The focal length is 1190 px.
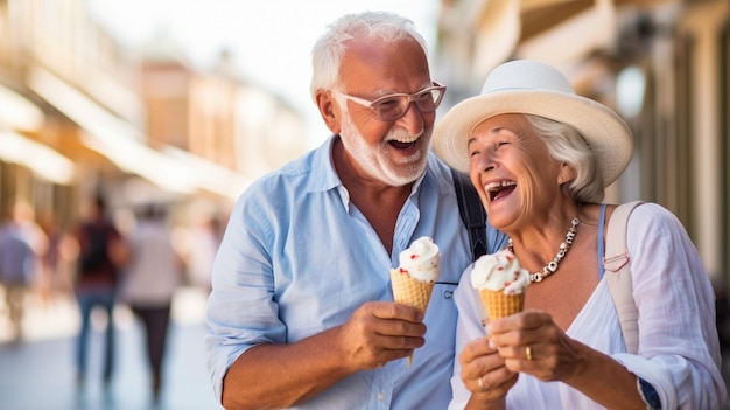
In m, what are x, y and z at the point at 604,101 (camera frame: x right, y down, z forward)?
(3.81, -1.65, 18.92)

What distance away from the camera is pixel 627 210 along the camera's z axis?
126 inches

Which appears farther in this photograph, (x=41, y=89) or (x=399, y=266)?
(x=41, y=89)

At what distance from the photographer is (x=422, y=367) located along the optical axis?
3.48 metres

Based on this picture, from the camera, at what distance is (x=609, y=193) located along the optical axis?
11617 millimetres

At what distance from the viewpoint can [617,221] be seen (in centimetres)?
319

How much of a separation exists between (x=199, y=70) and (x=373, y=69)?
60.6 metres

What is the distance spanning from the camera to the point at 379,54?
11.7 feet

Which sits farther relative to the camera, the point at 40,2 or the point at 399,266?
the point at 40,2

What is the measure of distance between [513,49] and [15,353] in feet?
33.9

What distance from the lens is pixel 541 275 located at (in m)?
3.33

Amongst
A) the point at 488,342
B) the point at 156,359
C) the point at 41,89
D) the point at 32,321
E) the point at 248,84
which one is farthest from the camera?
the point at 248,84

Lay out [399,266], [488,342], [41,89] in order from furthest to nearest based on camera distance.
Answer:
[41,89] → [399,266] → [488,342]

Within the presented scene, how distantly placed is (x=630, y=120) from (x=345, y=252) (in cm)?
1516

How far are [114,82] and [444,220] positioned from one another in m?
40.5

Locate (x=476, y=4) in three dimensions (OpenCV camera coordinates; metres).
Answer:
(0.97, -1.75, 10.37)

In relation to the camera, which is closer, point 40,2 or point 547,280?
point 547,280

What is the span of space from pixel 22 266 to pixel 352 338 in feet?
45.0

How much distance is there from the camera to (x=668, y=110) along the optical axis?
14.3 metres

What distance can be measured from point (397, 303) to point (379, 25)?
1.05 m

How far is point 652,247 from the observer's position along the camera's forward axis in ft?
9.97

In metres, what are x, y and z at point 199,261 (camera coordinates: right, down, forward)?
(-3.21, 1.09, 23.16)

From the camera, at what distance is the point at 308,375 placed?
10.8ft
